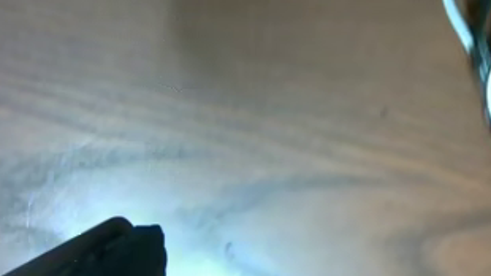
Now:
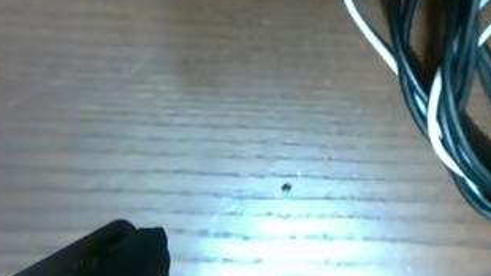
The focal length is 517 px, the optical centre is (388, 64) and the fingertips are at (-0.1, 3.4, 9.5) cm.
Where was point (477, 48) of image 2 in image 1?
out of view
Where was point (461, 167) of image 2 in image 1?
out of view
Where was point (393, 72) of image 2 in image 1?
[465, 50]
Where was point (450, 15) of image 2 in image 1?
out of view
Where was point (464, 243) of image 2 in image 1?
[489, 180]
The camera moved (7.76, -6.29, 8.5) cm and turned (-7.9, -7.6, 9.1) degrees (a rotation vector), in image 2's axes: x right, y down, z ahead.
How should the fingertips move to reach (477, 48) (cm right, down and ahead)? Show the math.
Match in image 1: out of view, so can't triangulate
Depth by eye ~ 19.4 cm
Right of the camera = (x - centre x) * depth / focal length = (477 - 388) * 19.4 / 517 = 3.3 cm
Down from the camera = (y - centre y) * depth / focal length = (48 - 64) * 19.4 / 517 = -0.6 cm
Offset = (right, down, depth) - fingertips = (3.3, -0.6, 19.4) - (-0.1, 3.4, 9.5) = (3.4, -4.0, 9.9) cm
Between the fingers? no
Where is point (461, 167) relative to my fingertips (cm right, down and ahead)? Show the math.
Match in image 1: out of view, so can't triangulate
Depth by eye ~ 20.0 cm
Right of the camera = (x - centre x) * depth / focal length = (461 - 388) * 20.0 / 517 = 2.8 cm
Down from the camera = (y - centre y) * depth / focal length = (167 - 64) * 20.0 / 517 = 4.0 cm
Offset = (right, down, depth) - fingertips = (2.8, 4.0, 20.0) - (-0.1, 3.4, 9.5) = (2.9, 0.6, 10.5) cm
Between the fingers? no
